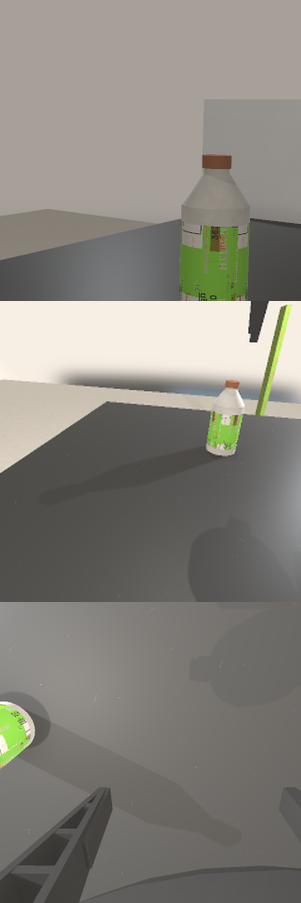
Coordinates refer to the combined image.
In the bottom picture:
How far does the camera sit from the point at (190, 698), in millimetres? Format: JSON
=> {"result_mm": 334}
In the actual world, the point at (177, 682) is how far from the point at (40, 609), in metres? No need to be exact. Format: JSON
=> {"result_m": 0.18}
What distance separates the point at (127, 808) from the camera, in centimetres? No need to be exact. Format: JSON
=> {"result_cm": 40}
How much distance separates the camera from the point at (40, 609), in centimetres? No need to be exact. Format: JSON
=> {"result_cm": 29}
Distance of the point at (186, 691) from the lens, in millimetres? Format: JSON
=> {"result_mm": 330}
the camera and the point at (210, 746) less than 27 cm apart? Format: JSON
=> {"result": false}
